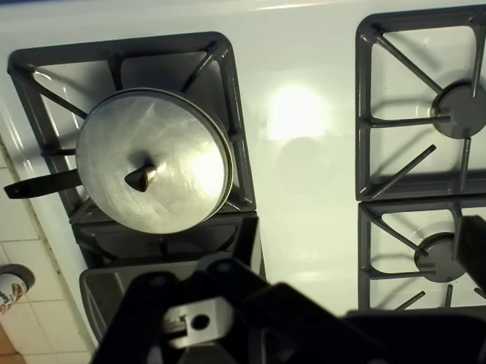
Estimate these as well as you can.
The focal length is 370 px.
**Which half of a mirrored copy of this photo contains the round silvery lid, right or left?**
right

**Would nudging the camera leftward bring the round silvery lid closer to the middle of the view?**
yes

